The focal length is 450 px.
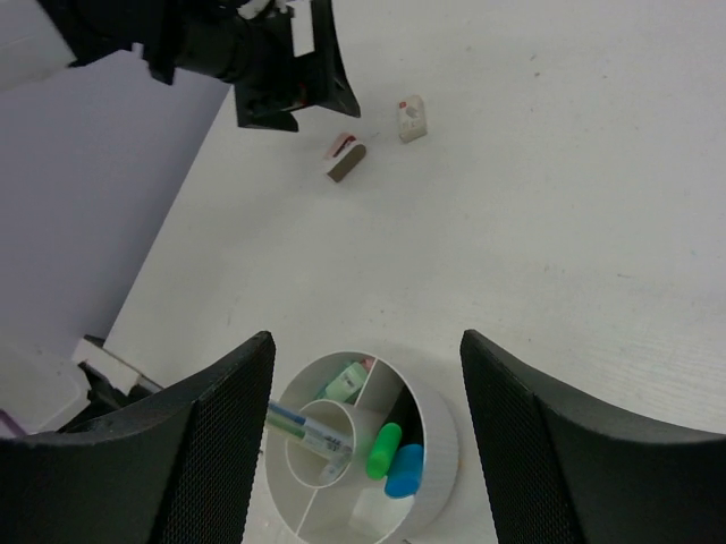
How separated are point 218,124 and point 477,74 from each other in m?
0.476

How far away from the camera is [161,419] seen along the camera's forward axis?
0.080 metres

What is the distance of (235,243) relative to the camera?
0.646 m

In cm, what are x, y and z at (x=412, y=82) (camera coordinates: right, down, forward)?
(5.3, -25.9, 58.4)

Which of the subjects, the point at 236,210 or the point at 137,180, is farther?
the point at 137,180

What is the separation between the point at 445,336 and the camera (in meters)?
0.434

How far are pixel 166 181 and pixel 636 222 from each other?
2.447 ft

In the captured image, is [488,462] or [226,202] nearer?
[488,462]

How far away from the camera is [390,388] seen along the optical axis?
37.6cm

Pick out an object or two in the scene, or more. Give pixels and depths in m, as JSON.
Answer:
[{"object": "blue highlighter", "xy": [405, 470], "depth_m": 0.299}, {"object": "dish", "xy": [445, 421], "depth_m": 0.358}, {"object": "green highlighter", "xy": [386, 450], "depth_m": 0.299}]

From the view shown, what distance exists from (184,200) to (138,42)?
0.462m

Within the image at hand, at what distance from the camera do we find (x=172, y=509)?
0.075 m

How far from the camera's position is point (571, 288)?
0.392 meters

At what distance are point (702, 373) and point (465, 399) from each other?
0.181 m

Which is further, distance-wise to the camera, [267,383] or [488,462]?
[267,383]

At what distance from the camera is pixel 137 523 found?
0.065m

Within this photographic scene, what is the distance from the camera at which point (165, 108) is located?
77.5cm

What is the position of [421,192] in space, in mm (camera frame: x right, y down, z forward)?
(57, -100, 512)
